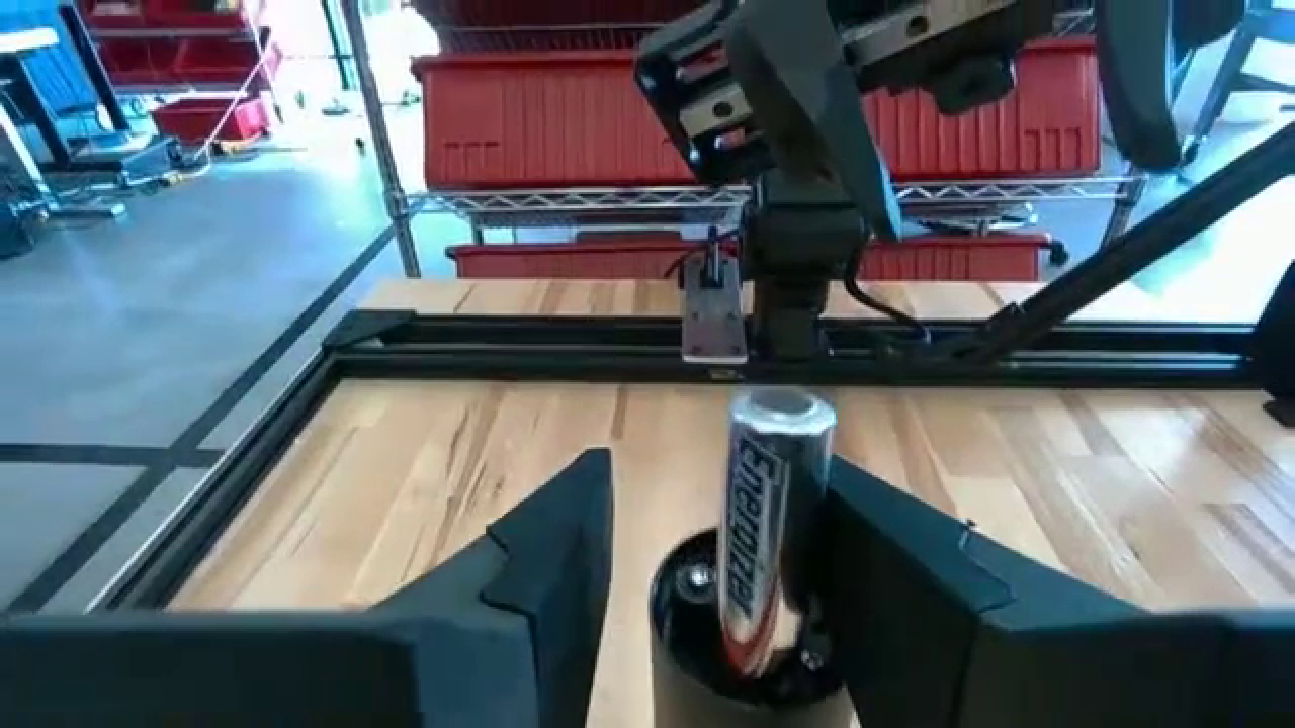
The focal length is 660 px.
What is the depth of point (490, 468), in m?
0.435
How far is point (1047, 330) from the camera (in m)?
0.519
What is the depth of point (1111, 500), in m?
0.409
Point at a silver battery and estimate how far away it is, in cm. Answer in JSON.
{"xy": [780, 417], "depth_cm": 8.9}
